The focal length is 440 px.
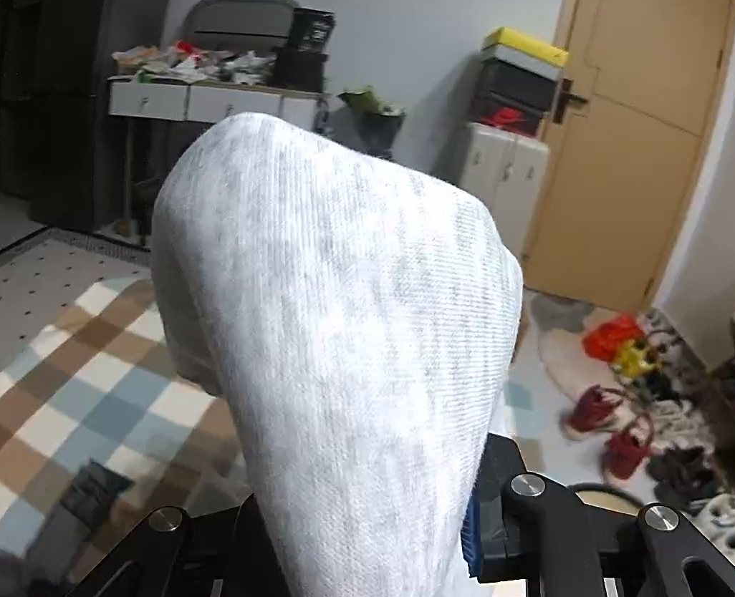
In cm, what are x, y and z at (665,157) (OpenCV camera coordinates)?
(135.8, -64.8, 161.7)

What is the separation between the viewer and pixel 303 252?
6.7 centimetres

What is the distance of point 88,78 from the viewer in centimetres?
140.0

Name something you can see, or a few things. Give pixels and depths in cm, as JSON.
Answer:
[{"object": "wooden door", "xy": [637, 94], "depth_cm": 152.7}, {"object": "sweatshirt", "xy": [344, 331], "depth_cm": 6.6}]

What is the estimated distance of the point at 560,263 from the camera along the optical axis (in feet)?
6.365

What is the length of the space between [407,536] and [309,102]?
1.568m

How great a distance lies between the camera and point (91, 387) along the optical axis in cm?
45.4

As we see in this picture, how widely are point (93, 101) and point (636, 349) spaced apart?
2378mm

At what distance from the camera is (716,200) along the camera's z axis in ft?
5.040

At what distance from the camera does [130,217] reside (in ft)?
5.927

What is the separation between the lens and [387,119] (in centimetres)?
156.5

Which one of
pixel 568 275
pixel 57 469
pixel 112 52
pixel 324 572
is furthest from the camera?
pixel 568 275

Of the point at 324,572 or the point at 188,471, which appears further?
the point at 188,471

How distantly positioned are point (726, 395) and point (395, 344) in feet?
4.863

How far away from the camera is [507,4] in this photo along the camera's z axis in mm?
1468

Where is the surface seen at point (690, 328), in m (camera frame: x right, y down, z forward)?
(1.445, 0.153, 1.601)

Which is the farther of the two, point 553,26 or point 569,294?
point 569,294

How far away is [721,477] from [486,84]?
1.504 meters
